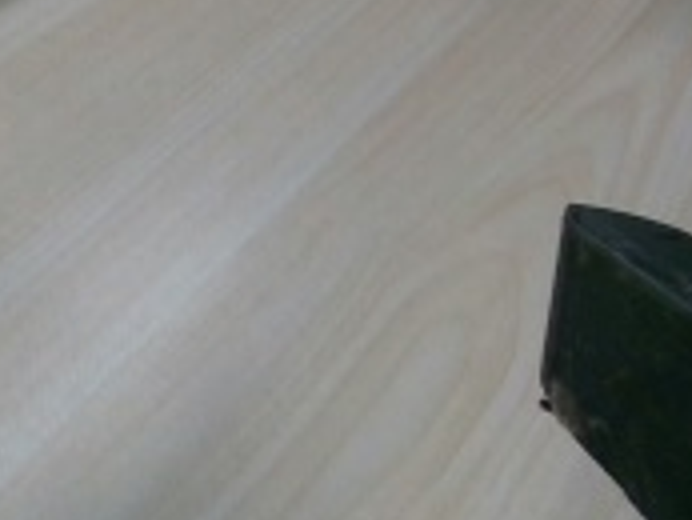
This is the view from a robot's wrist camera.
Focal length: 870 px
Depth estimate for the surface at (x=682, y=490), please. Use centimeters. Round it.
~9cm

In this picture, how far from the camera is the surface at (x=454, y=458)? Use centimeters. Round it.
~18cm

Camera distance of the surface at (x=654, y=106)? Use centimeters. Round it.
~26cm

